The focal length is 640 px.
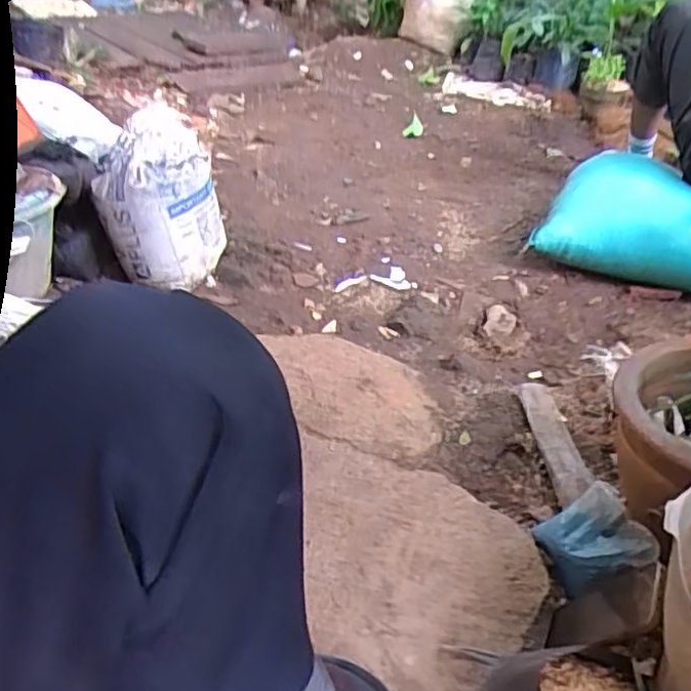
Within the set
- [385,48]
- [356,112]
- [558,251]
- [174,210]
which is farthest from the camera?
[385,48]

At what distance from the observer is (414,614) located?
0.727m

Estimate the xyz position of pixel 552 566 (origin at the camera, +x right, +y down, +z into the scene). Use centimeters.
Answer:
(26.4, 28.2, 81.6)

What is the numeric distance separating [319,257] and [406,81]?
1266mm

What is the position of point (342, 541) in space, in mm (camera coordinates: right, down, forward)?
(-3, 244, 798)

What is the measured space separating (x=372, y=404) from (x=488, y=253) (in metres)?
0.729

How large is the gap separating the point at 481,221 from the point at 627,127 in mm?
803

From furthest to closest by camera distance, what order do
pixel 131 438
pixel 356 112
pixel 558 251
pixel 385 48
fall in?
pixel 385 48 > pixel 356 112 > pixel 558 251 > pixel 131 438

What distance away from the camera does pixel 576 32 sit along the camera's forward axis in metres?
2.312

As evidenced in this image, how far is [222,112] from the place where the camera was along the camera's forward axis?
2.086m

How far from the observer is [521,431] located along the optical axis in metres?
1.049

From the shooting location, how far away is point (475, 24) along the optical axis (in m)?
2.416

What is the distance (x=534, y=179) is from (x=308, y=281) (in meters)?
0.847

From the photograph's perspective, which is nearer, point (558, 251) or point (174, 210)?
point (174, 210)

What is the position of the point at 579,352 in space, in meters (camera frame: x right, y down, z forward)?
(0.471, 0.013, 1.287)

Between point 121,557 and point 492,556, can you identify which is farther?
point 492,556

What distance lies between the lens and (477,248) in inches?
63.25

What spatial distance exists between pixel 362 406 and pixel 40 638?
760mm

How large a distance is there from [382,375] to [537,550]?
393mm

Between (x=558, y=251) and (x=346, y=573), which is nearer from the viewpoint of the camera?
(x=346, y=573)

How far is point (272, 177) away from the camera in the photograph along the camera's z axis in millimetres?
1817

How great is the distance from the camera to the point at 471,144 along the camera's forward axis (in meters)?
2.079

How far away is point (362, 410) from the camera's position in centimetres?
100.5
